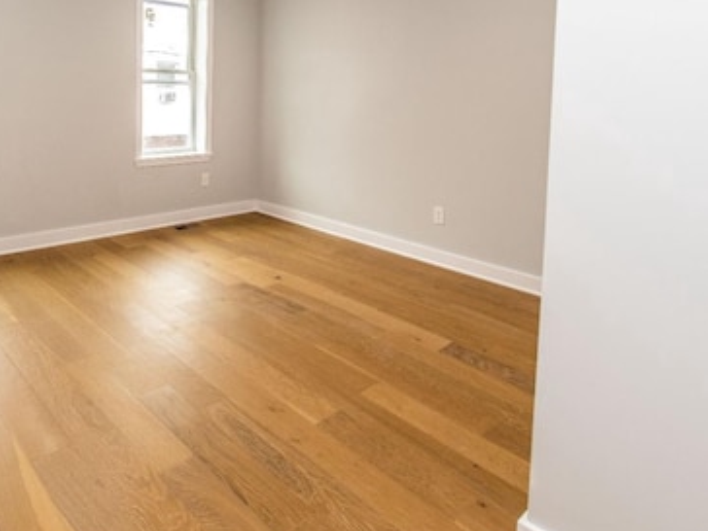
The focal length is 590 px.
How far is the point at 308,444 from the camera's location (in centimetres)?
214

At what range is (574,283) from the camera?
4.67 ft

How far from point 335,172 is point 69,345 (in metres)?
2.87

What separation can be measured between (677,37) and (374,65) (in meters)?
3.61

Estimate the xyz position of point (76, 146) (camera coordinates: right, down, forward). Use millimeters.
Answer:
(-2173, -931, 4378)

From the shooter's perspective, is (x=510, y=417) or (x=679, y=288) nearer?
(x=679, y=288)

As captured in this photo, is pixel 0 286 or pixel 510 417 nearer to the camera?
pixel 510 417

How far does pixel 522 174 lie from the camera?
153 inches

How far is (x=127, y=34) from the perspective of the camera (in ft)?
14.7

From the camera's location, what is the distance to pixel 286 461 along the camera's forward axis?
80.1 inches

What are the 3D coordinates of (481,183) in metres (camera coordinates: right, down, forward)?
(0.85, -0.57, 4.11)

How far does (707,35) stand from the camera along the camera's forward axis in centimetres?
115

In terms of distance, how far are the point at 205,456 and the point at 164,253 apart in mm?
2577

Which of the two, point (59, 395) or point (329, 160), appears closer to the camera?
point (59, 395)

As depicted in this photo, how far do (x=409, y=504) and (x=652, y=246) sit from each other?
3.50 feet

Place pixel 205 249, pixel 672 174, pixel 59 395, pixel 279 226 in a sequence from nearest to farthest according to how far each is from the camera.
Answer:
1. pixel 672 174
2. pixel 59 395
3. pixel 205 249
4. pixel 279 226

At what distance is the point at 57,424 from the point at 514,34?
3368 mm

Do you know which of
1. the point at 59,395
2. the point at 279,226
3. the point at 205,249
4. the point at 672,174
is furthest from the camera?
the point at 279,226

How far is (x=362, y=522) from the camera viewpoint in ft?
5.88

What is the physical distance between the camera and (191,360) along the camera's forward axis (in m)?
2.68

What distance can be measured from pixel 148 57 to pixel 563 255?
443cm

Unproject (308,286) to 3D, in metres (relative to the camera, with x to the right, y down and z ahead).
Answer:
(-0.30, 0.12, 3.77)

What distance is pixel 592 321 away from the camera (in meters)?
1.41
